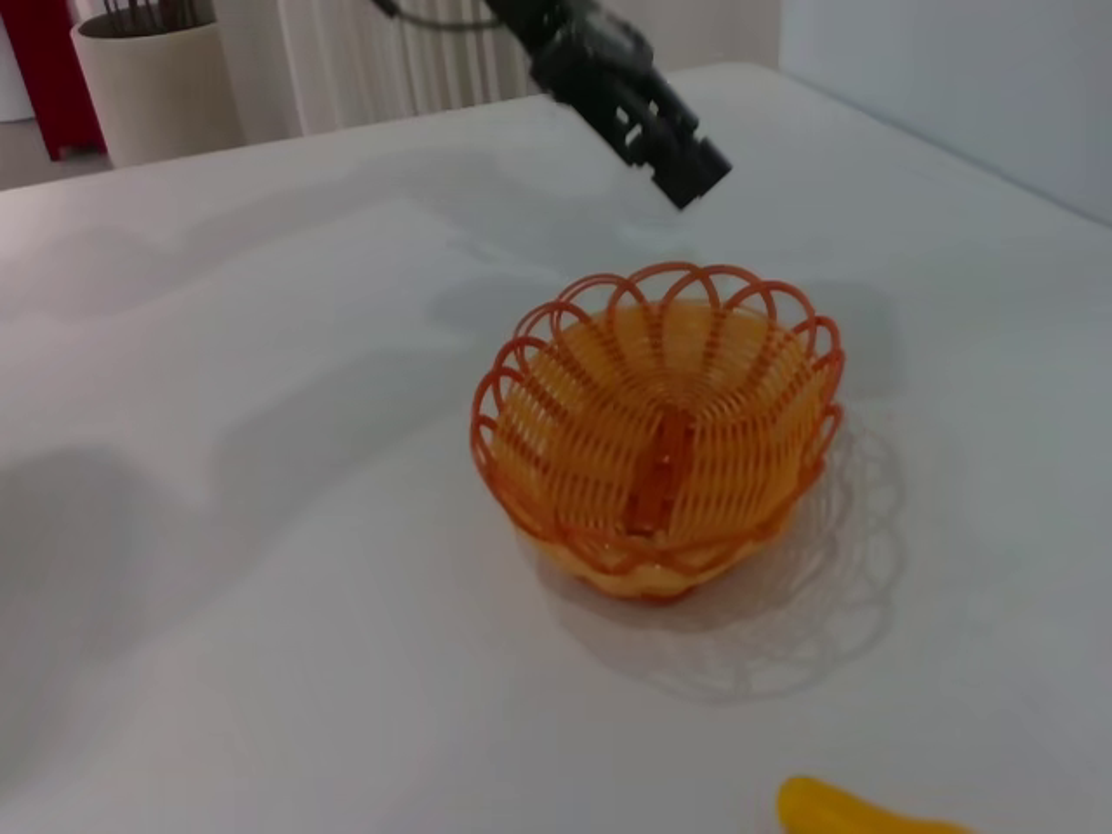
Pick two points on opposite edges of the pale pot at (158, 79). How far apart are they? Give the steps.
Real size: about 21.3 cm
Opposite edges: (90, 92), (225, 61)
Size in the image = sqrt((225 - 90)^2 + (92 - 61)^2) = 139 px
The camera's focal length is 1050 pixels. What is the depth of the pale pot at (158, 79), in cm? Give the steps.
Depth = focal length * real size / size in the image = 1050 * 21.3 / 139 = 160.9 cm
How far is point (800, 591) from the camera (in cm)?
34.1
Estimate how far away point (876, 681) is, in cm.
30.8
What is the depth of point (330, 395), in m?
0.466
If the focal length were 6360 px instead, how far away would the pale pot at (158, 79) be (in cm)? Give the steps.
Depth = focal length * real size / size in the image = 6360 * 21.3 / 139 = 974.6 cm
